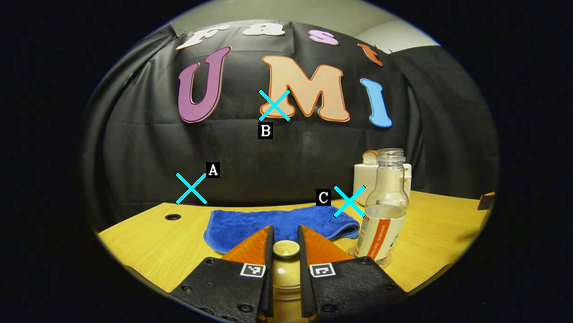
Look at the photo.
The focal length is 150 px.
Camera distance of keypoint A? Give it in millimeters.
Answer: 436 millimetres.
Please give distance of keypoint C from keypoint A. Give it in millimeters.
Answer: 600 millimetres.
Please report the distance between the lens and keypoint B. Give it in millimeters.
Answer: 446 millimetres.
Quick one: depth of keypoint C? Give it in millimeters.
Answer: 500 millimetres.
